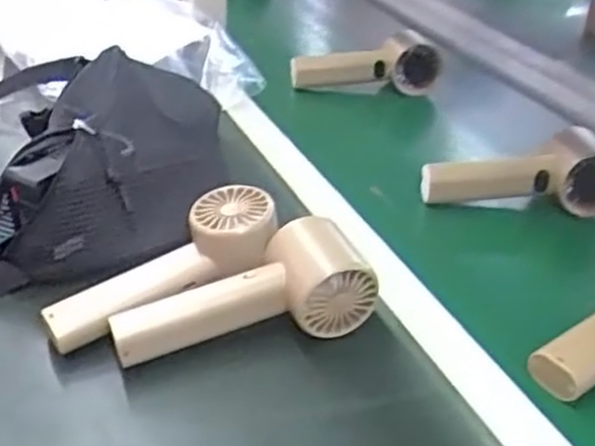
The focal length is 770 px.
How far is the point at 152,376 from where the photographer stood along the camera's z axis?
45.8 cm

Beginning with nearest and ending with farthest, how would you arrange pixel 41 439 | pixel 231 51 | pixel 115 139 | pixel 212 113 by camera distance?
pixel 41 439, pixel 115 139, pixel 212 113, pixel 231 51

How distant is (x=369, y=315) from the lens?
48.2cm

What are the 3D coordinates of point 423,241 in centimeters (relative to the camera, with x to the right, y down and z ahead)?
(10.3, 1.5, 63.5)

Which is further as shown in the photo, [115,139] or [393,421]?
[115,139]

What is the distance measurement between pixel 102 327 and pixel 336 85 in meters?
0.46

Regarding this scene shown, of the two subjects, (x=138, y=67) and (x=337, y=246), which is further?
(x=138, y=67)

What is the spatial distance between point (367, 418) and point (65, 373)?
183 millimetres

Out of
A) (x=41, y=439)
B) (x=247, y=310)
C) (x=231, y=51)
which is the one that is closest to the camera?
(x=41, y=439)

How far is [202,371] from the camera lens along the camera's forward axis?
459mm

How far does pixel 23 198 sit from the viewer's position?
513mm

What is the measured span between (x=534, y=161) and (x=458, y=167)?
0.197 feet

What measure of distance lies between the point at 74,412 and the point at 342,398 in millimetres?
152

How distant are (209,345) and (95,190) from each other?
133 mm

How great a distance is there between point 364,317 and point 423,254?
0.17 m

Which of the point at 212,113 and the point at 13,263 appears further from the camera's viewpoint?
the point at 212,113

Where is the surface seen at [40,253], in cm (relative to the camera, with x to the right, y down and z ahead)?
(-17.4, 2.1, 51.7)

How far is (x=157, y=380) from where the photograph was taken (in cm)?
45.6

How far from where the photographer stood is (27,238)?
0.52m

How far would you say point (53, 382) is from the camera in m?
0.46

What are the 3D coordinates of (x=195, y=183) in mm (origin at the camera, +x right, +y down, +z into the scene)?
(-74, -28, 555)

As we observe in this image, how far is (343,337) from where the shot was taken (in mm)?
479

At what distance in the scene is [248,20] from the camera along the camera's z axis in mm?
1123
